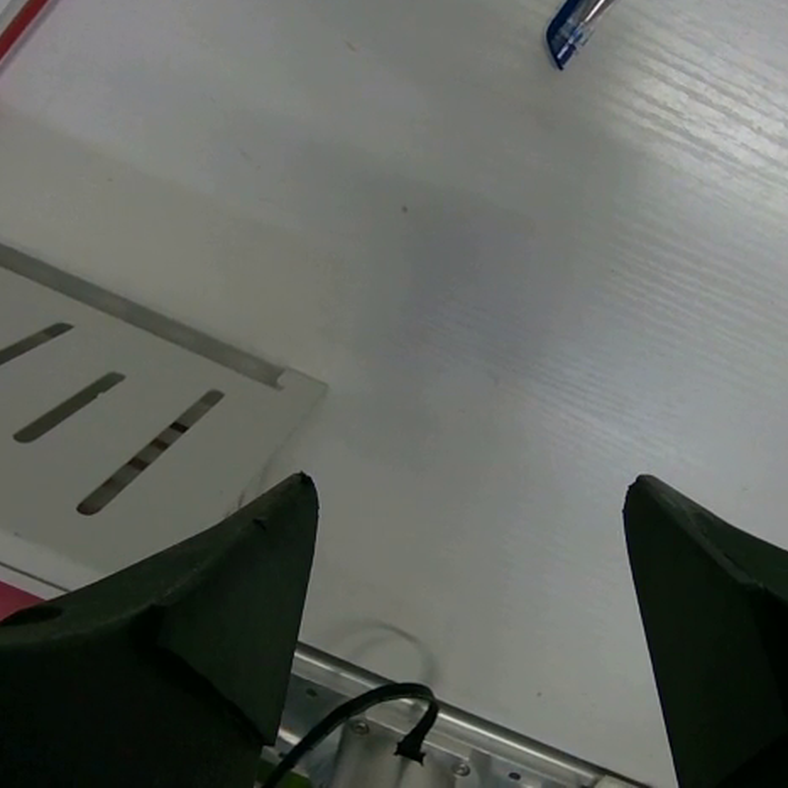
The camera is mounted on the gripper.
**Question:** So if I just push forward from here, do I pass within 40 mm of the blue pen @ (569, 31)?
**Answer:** No.

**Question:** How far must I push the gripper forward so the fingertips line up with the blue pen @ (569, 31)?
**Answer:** 143 mm.

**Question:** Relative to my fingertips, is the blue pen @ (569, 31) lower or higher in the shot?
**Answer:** Higher.

